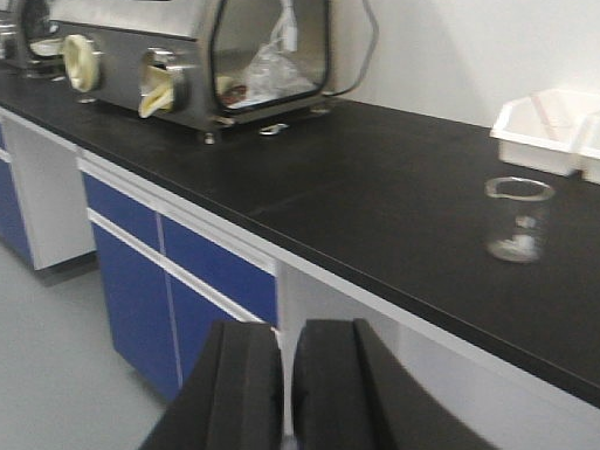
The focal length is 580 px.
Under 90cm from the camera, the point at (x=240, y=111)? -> no
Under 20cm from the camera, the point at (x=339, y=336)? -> yes
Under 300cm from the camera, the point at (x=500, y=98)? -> yes
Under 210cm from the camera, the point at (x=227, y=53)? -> yes
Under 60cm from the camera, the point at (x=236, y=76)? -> no
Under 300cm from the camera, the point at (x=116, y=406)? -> yes
